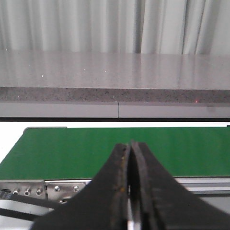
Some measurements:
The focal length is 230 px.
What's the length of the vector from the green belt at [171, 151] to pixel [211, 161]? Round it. 6 centimeters
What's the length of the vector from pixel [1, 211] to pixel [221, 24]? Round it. 108 centimeters
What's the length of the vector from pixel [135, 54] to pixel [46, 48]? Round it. 41 centimeters
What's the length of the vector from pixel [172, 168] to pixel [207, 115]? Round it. 37 centimeters
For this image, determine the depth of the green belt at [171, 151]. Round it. 38 centimeters
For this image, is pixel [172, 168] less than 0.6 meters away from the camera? yes
